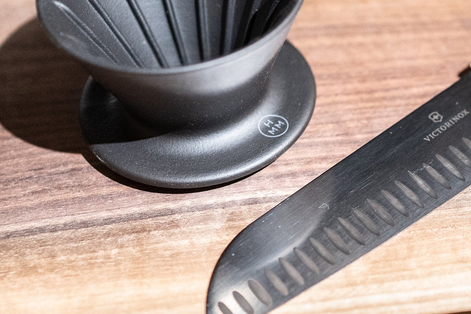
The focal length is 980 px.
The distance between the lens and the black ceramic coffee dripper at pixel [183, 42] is 46.8 centimetres.
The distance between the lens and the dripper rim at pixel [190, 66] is 38.0 centimetres.
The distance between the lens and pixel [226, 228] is 42.8 centimetres.
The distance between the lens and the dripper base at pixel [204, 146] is 43.3 centimetres.
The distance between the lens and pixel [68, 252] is 42.3 centimetres.
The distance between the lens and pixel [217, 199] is 43.7 centimetres.
